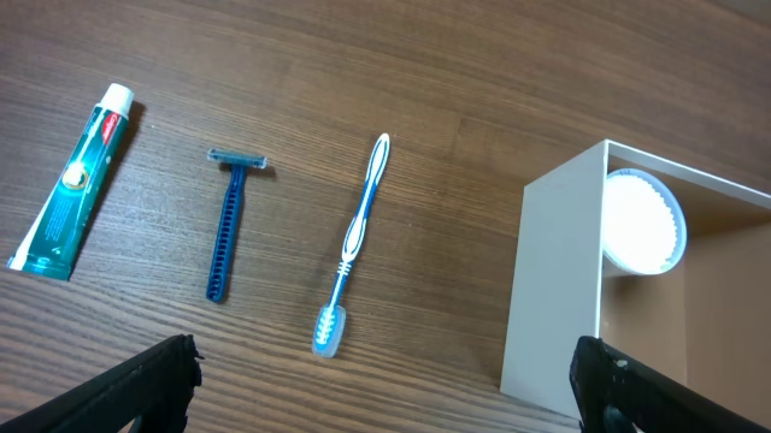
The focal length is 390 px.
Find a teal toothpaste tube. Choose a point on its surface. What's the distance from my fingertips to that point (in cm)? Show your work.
Where the fingertips would meet: at (382, 356), depth ≈ 9.5 cm
Teal toothpaste tube: at (46, 251), depth ≈ 26.0 cm
Forward = object depth - fingertip depth = 26.0 - 9.5 = 16.5 cm
Right of the fingertips ≈ -22.7 cm
Down from the fingertips ≈ -1.1 cm
Straight-line distance = √(forward² + right² + down²) = √(16.5² + (-22.7)² + (-1.1)²) = 28.1 cm
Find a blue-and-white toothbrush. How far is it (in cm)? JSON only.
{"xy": [330, 322], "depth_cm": 27.6}
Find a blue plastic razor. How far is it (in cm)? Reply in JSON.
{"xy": [242, 161], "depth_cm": 29.8}
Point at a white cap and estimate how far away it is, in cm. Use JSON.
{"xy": [118, 95], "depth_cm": 28.5}
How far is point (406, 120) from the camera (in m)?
0.356
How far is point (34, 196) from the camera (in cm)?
27.4
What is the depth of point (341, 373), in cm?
29.0
